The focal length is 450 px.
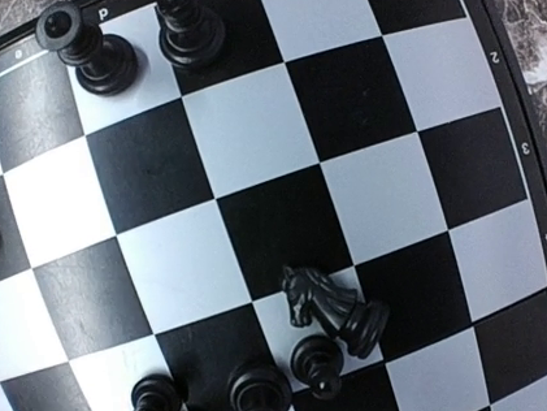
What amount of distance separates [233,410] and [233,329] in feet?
0.09

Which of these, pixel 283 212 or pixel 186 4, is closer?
pixel 186 4

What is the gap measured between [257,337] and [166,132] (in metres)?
0.07

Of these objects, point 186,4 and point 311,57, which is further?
point 311,57

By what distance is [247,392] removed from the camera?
12.0 centimetres

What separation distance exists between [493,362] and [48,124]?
6.40 inches

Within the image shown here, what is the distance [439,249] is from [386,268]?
1.8 cm

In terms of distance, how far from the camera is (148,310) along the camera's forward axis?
12.7cm

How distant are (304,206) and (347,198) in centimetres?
1.3

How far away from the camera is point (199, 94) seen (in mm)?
126

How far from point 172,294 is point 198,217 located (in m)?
0.02

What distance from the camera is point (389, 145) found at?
128mm

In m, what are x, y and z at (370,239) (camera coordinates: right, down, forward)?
(0.029, 0.010, 0.128)

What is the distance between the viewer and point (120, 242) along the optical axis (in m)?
0.13

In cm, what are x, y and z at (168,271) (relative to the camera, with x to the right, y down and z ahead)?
(-3.1, 1.9, 12.7)

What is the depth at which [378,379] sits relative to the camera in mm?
129

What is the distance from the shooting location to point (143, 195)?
126 millimetres

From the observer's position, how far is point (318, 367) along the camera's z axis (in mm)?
119

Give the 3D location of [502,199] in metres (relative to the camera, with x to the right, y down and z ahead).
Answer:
(0.073, -0.003, 0.129)

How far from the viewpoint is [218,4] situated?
4.96 inches
